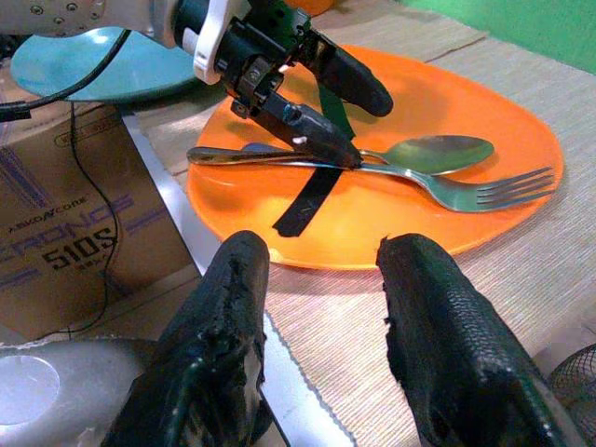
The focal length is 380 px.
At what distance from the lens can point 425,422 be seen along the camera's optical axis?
2.68 inches

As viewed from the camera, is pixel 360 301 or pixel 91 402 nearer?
pixel 360 301

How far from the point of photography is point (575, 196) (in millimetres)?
218

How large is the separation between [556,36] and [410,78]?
0.14 m

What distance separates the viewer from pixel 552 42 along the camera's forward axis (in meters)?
0.33

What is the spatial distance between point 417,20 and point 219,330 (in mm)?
443

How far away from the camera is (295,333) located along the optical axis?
0.18m

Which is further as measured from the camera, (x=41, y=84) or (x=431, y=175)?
(x=41, y=84)

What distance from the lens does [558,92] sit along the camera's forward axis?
292 mm

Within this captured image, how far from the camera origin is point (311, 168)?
0.804 ft

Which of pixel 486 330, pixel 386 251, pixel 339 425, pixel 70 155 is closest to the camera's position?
pixel 486 330

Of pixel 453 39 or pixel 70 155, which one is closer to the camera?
pixel 453 39

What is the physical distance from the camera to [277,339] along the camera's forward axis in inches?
7.03

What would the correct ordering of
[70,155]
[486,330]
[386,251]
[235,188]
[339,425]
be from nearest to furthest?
[486,330] → [386,251] → [339,425] → [235,188] → [70,155]

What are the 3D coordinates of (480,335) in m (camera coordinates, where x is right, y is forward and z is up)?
(0.029, 0.060, -0.018)

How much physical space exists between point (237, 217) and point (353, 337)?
3.73 inches

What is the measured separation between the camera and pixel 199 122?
1.009 feet

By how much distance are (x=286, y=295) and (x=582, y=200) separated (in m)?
0.18

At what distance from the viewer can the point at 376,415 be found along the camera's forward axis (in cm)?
15.5

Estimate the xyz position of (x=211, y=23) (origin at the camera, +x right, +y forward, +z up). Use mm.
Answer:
(-46, 201, 105)

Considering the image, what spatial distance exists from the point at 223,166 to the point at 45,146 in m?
0.56

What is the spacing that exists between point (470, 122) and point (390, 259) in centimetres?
20.8

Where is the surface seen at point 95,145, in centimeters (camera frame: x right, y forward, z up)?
(-36.9, 68.7, 13.7)
